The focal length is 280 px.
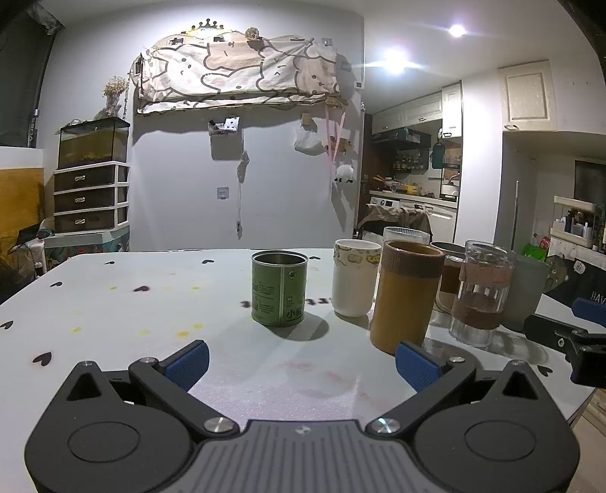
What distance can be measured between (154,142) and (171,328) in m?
1.117

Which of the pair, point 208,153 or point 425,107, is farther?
point 425,107

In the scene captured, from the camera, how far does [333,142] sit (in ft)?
4.054

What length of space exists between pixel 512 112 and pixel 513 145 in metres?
0.270

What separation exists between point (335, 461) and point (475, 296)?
0.329 meters

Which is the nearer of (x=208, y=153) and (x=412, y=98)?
(x=208, y=153)

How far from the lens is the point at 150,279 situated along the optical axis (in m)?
0.483

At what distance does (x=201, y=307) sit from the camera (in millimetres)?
392

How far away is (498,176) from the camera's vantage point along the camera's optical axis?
147.7cm

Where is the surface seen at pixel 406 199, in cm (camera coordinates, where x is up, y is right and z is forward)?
(78.2, 106.0, 264.8)

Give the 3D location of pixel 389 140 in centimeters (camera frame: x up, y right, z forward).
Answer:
(159.6, 102.2, 293.3)

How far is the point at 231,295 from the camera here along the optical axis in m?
0.442

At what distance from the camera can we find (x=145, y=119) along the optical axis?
1007 millimetres

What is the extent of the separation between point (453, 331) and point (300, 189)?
1.089 m

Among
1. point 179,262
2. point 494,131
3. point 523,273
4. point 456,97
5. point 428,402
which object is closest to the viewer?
point 428,402

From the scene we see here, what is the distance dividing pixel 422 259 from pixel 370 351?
0.392ft

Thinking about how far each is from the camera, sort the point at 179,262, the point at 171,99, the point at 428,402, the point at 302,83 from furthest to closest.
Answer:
1. the point at 302,83
2. the point at 171,99
3. the point at 179,262
4. the point at 428,402

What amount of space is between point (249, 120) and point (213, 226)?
52.2 cm

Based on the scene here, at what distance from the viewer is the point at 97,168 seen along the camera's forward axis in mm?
850

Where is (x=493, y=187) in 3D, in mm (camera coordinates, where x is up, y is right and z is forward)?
(612, 1309, 1537)

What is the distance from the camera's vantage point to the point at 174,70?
0.935 metres

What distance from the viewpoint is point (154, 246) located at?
1213 mm

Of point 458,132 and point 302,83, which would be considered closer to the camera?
point 302,83
